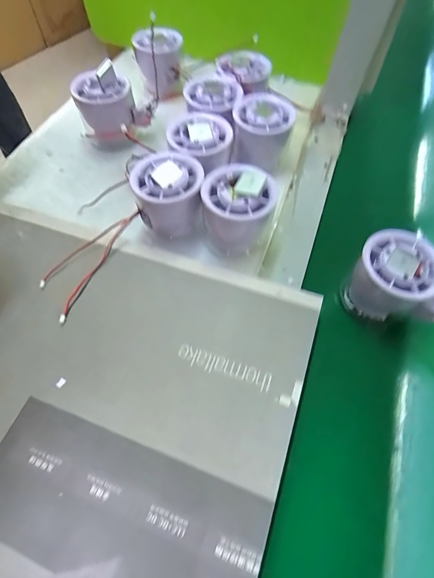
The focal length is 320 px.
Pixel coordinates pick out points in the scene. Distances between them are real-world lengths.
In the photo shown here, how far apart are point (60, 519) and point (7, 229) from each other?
8.94 inches

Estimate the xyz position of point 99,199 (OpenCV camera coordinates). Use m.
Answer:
(-0.112, -0.084, 0.302)

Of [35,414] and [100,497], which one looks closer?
[100,497]

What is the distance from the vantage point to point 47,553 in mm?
171

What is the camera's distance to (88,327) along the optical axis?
0.24 meters

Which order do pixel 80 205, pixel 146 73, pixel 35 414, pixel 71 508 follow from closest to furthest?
pixel 71 508 → pixel 35 414 → pixel 80 205 → pixel 146 73

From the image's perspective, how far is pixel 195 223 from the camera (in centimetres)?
28.3

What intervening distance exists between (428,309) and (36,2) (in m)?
2.64

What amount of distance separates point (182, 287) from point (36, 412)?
13.1 cm

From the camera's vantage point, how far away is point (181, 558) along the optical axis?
16.8cm

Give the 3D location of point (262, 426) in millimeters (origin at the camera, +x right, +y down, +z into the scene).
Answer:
(28, 86, 198)

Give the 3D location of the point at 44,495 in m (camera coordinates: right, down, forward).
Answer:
(-0.101, 0.120, 0.186)

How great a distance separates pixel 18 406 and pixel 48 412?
0.075ft

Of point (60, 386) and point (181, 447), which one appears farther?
point (60, 386)

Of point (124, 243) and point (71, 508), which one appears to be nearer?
point (71, 508)

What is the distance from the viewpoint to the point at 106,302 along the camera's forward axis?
24.8 centimetres

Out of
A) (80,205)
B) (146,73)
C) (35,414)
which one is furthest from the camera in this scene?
(146,73)

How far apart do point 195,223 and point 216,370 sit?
133 mm

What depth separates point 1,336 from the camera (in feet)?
0.75

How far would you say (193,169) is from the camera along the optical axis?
0.833ft

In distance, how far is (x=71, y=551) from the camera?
171 mm

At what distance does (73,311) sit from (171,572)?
17.4 centimetres

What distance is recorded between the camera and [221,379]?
21.4 cm
